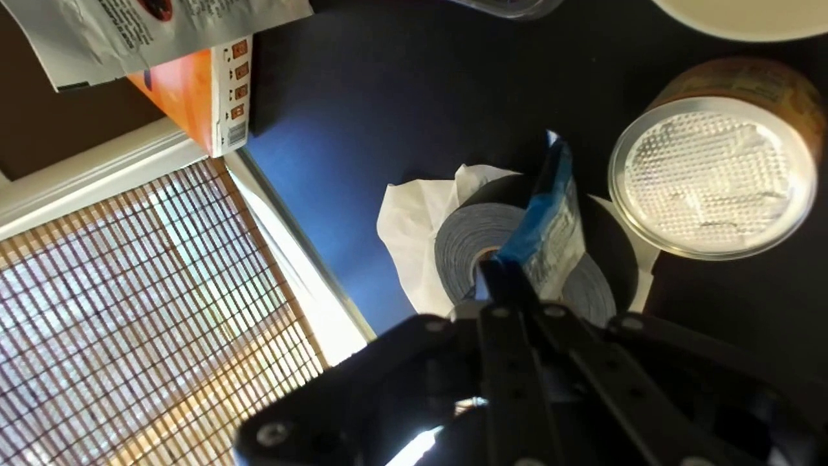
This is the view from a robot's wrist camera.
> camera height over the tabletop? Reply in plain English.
It's 29.1 centimeters up.
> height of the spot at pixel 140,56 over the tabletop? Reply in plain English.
It's 16.4 centimeters up.
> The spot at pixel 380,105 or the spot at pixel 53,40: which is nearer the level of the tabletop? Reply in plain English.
It's the spot at pixel 380,105.
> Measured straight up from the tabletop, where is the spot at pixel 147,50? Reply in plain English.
Its height is 15.8 centimeters.
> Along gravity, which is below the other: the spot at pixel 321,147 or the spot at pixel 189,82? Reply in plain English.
It's the spot at pixel 321,147.
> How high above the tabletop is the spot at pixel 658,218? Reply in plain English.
It's 6.1 centimeters up.
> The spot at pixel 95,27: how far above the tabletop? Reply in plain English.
It's 17.9 centimeters up.
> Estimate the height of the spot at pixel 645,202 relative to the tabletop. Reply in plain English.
It's 6.1 centimeters up.
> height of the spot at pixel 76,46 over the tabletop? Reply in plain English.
Its height is 19.4 centimeters.
